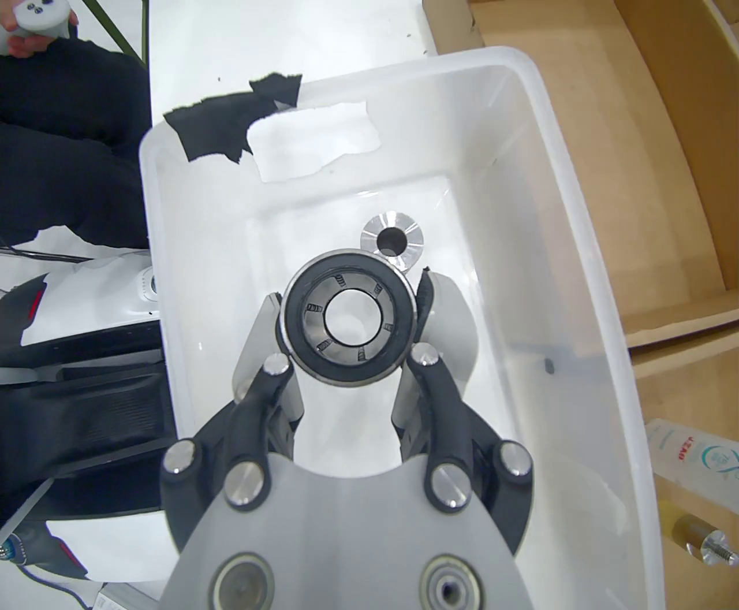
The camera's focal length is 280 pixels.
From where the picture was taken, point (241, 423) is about 0.070 m away.
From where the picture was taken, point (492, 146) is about 0.161 m away.
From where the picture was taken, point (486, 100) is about 0.148 m away.
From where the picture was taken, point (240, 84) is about 0.240 m away.
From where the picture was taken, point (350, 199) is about 0.222 m away.
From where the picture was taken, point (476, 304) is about 0.209 m away.
